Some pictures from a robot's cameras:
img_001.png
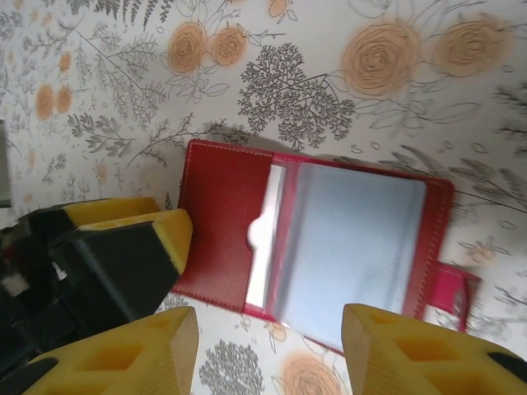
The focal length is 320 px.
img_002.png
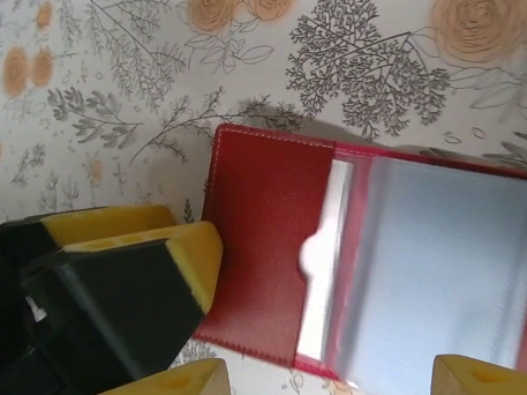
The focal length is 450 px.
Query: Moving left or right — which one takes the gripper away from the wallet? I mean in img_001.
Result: left
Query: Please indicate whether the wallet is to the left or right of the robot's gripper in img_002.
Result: right
